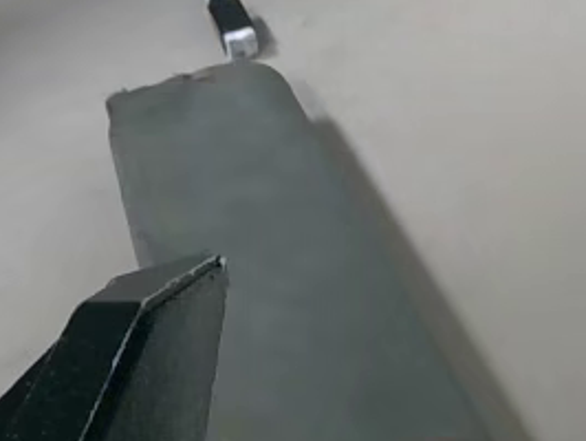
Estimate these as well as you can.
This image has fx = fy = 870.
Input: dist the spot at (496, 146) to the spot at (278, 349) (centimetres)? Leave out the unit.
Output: 10.5
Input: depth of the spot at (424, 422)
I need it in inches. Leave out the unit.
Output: 6.5
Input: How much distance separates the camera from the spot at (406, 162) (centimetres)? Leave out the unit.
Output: 25.5
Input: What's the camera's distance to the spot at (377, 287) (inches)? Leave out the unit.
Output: 7.7
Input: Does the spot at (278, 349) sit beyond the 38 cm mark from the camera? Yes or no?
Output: No
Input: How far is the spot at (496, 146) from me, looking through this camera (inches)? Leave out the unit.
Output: 10.0
